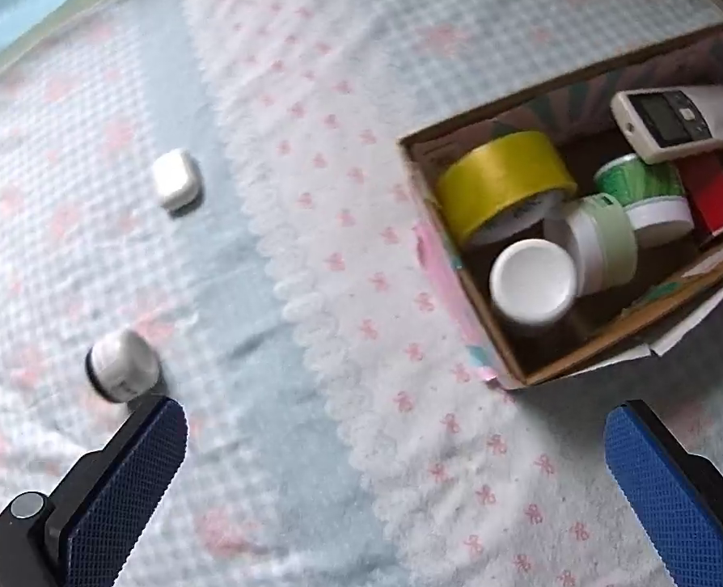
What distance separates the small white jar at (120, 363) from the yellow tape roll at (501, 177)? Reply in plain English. Roughly 31.4 centimeters in a straight line.
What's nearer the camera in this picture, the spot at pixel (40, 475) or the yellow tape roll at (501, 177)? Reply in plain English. That's the yellow tape roll at (501, 177).
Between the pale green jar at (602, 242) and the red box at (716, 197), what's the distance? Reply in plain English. About 12.6 centimeters apart.
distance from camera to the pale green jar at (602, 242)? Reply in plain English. 29.8 centimeters.
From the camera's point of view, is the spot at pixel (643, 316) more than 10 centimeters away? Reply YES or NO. YES.
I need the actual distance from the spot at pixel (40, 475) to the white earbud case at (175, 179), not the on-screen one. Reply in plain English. ~32.4 centimeters
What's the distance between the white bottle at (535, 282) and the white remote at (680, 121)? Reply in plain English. I get 18.6 centimeters.
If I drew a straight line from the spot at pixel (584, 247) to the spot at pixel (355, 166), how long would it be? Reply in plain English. Roughly 20.7 centimeters in a straight line.
